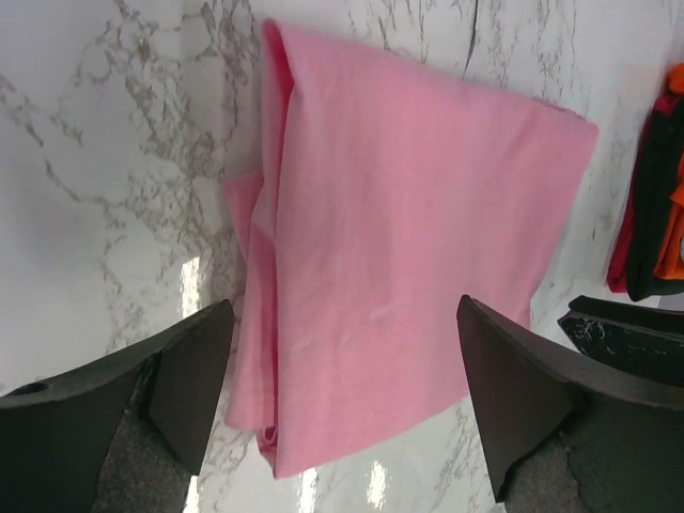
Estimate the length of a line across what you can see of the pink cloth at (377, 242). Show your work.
True span ≈ 21.0 cm
Opposite edges: (303, 469), (433, 71)
Apparent span = √((433 − 303)² + (469 − 71)²) = 419 px
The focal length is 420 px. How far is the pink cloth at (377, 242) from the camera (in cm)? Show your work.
Distance = focal length × true span / apparent span = 420 × 21.0 / 419 = 21.1 cm
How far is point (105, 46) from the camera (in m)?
0.149
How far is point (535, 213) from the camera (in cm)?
29.4
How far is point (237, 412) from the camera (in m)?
0.197
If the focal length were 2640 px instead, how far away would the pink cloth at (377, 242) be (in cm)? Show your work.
Distance = focal length × true span / apparent span = 2640 × 21.0 / 419 = 132.3 cm
